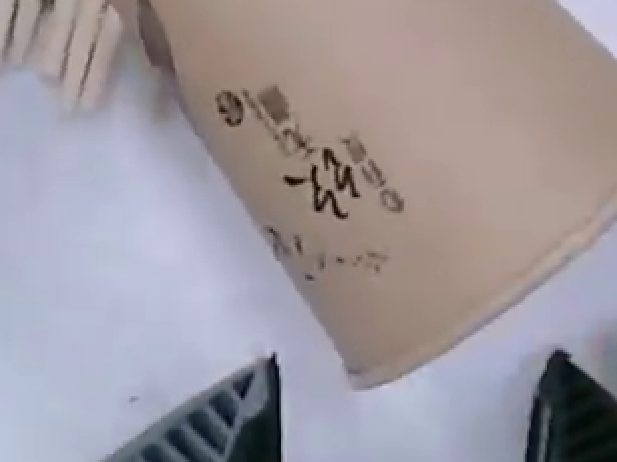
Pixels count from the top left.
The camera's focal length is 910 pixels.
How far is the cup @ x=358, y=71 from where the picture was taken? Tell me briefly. About 134 mm from the camera.
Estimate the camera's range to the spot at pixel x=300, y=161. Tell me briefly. The camera is 141 mm from the spot at pixel x=300, y=161.
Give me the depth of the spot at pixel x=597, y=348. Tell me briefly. Its depth is about 202 mm.
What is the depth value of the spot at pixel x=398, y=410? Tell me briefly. Depth: 219 mm.
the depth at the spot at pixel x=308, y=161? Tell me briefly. Depth: 140 mm.
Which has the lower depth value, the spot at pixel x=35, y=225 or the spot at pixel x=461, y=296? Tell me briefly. The spot at pixel x=461, y=296 is closer.
